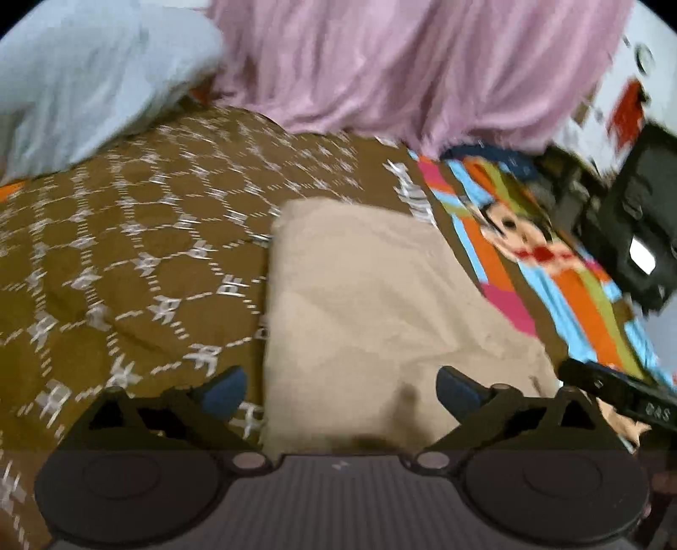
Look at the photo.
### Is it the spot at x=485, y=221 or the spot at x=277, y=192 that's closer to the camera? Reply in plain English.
the spot at x=277, y=192

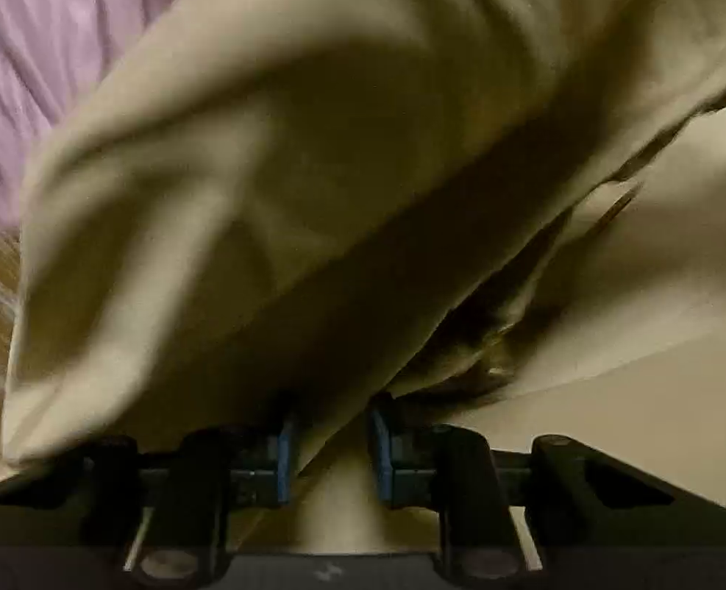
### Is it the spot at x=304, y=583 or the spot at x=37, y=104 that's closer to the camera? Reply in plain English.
the spot at x=304, y=583

